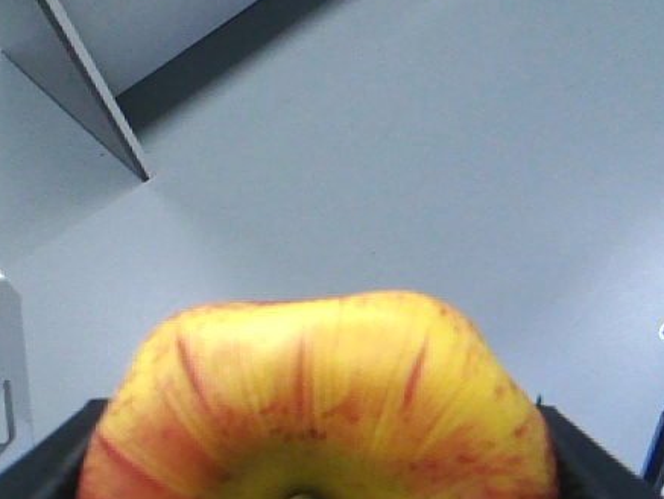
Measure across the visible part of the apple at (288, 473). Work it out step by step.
True span ≈ 5.9 cm
Edge pixels: (81, 473), (555, 473)
Apparent span = 555 - 81 = 474 px
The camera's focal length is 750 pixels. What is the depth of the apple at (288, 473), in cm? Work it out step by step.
Depth = focal length · true span / apparent span = 750 · 5.9 / 474 = 9.3 cm
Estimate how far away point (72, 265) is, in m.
1.548
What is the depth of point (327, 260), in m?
1.433
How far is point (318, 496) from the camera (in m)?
0.094
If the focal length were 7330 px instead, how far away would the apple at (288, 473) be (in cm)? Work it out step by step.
Depth = focal length · true span / apparent span = 7330 · 5.9 / 474 = 91.2 cm
